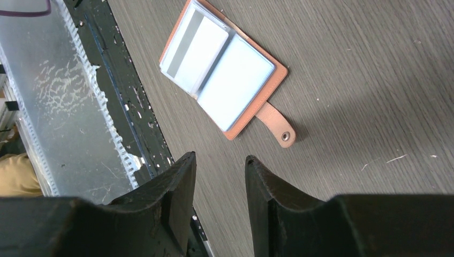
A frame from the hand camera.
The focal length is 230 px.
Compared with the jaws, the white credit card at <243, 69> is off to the right.
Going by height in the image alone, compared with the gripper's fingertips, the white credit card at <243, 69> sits higher.
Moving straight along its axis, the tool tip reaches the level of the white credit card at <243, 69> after 13 cm.
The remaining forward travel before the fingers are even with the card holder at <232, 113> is 11 cm.
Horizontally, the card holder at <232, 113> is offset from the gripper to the right.
